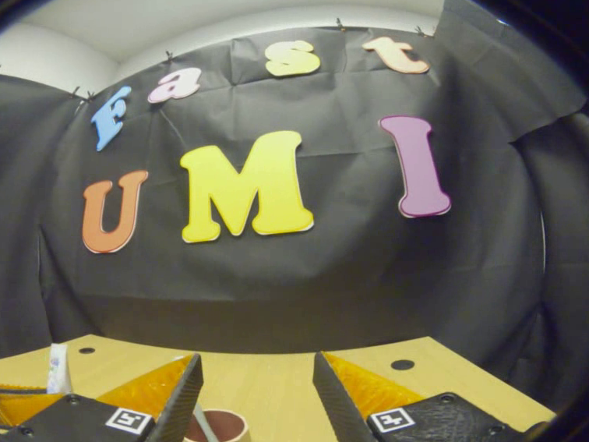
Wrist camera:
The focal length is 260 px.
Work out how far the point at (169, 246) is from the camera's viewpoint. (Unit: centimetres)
65.7 centimetres
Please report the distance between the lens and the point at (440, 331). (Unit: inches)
20.4 inches
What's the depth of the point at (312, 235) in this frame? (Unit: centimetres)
59.8 centimetres
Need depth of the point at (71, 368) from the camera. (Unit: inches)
12.6 inches
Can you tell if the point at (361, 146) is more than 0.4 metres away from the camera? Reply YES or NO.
YES
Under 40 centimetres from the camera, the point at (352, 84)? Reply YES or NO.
NO
